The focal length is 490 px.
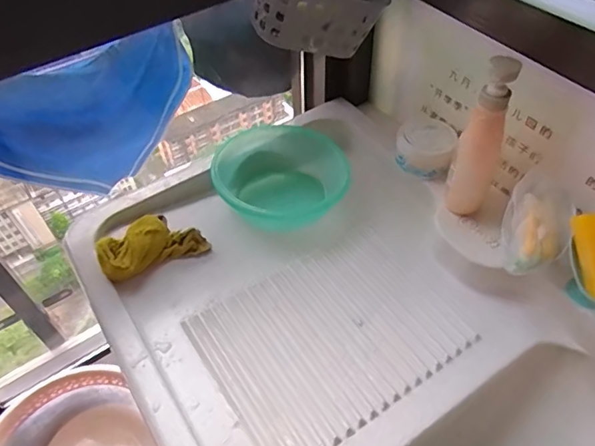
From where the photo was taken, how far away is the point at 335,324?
2.251 ft

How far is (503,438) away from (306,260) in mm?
368

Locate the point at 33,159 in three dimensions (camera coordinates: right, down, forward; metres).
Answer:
(-0.495, -0.118, 0.917)

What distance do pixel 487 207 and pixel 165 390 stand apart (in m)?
0.535

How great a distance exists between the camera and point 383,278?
0.746 m

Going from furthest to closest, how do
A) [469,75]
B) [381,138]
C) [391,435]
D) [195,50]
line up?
[195,50], [381,138], [469,75], [391,435]

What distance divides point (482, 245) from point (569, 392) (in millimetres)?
240

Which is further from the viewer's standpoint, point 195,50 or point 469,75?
point 195,50

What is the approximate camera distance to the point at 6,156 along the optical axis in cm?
88.4

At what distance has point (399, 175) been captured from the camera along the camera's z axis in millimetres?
804

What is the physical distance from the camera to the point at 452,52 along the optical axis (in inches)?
29.48

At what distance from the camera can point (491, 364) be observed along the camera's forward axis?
2.157 feet

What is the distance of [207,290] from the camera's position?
717 millimetres

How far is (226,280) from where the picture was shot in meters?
0.727

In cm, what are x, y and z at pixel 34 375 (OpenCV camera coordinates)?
(-60.6, 35.1, 112.9)

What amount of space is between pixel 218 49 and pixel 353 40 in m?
0.352

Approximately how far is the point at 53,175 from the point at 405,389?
75.8 cm

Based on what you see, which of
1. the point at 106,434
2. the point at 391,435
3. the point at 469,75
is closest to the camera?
the point at 391,435

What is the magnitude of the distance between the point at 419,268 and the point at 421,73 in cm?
33.4

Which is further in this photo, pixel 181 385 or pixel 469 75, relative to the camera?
pixel 469 75

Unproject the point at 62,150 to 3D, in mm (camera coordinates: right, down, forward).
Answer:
(-450, -138, 937)

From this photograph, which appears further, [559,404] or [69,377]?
[69,377]

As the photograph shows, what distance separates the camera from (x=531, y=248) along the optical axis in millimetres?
641
